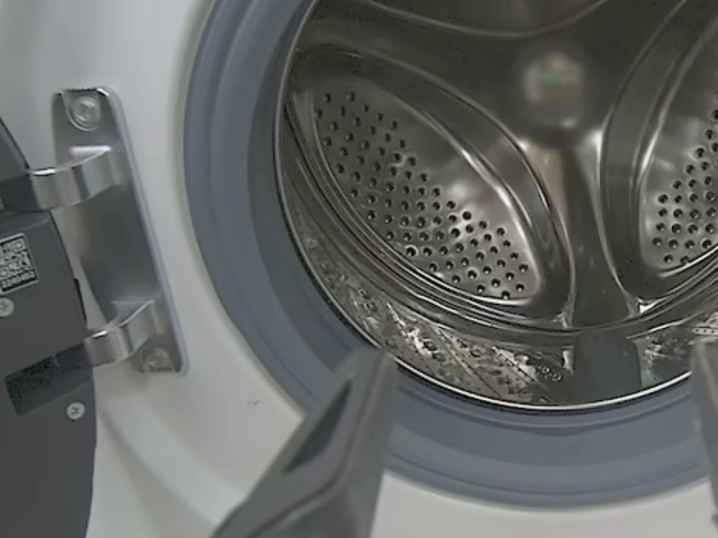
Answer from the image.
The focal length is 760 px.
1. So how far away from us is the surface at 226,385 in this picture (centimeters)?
Roughly 41.9 centimeters.
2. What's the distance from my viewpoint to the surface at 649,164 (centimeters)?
Roughly 69.0 centimeters.
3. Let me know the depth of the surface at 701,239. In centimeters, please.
Roughly 70.4 centimeters.
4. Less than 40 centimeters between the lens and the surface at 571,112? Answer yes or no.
No.
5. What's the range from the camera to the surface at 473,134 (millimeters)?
Roughly 718 millimeters.
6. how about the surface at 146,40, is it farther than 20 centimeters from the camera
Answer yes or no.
Yes.
